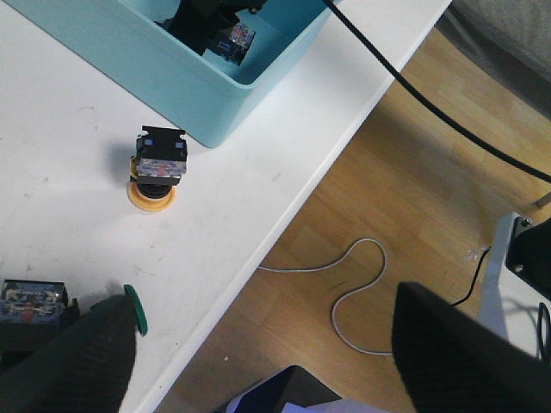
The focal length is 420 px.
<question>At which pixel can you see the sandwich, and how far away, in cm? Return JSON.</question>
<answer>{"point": null, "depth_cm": null}</answer>
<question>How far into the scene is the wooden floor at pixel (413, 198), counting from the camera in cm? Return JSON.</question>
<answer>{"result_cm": 152.2}</answer>
